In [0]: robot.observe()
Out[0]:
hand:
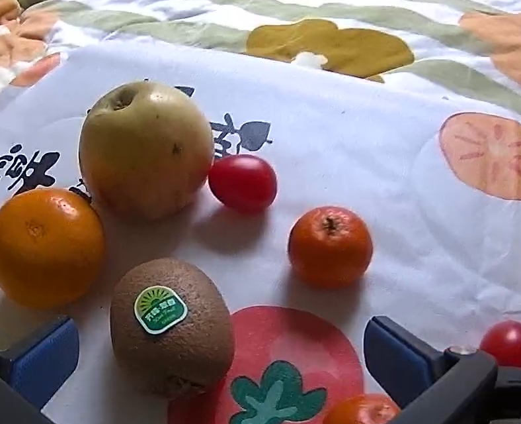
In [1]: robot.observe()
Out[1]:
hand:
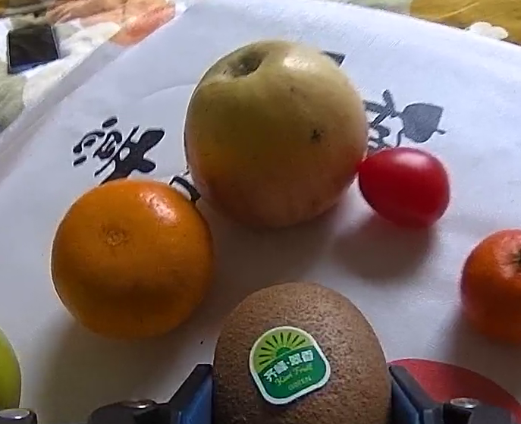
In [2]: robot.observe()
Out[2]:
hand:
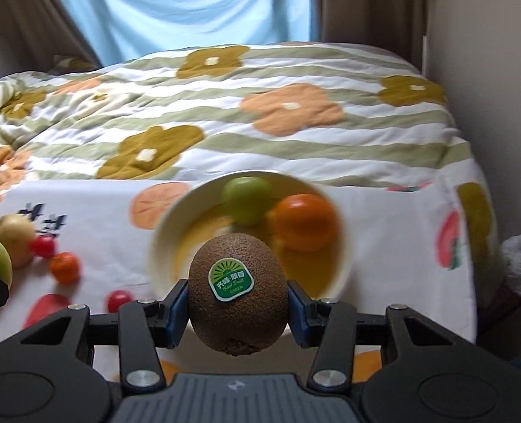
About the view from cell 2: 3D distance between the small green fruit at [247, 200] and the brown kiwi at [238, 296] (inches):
8.3
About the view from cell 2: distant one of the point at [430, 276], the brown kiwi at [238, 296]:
point at [430, 276]
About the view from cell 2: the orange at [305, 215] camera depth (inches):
11.6
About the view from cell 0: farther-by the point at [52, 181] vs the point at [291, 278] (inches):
1.9
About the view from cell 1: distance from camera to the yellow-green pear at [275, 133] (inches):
7.6
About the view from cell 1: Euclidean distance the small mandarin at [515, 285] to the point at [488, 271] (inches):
0.4
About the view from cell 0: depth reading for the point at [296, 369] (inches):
8.1
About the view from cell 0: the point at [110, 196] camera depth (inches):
9.4
